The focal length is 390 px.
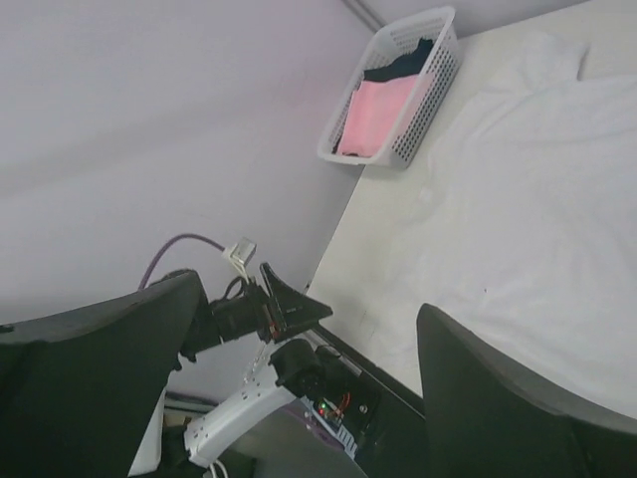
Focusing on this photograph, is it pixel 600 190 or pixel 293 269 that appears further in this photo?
pixel 293 269

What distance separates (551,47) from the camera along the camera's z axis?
0.586m

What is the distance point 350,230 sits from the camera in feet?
2.877

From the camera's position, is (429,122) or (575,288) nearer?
(575,288)

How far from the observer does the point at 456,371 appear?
0.353 ft

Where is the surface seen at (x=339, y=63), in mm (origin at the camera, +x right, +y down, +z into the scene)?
(49, -443, 944)

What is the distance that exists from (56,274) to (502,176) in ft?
2.617

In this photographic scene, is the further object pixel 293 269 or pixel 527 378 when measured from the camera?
pixel 293 269

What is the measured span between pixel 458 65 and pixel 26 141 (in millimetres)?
793

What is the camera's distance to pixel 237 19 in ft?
2.615

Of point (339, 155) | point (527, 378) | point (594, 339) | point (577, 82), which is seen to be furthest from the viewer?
point (339, 155)

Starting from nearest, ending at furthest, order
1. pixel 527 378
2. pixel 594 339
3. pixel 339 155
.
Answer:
pixel 527 378, pixel 594 339, pixel 339 155

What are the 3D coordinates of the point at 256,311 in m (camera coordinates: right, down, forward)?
(-0.090, 0.094, 0.550)

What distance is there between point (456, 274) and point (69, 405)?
60.2 cm

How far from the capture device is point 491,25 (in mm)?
726

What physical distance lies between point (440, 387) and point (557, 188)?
1.673ft

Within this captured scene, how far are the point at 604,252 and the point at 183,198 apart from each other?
728 mm

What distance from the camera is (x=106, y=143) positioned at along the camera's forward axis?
28.18 inches

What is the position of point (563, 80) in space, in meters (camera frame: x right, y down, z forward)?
(0.354, -0.238, 0.557)

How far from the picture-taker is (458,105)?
712 mm

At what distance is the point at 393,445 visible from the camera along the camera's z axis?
602 millimetres

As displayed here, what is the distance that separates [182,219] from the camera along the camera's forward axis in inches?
32.33

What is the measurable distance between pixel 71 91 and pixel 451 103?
68.4cm
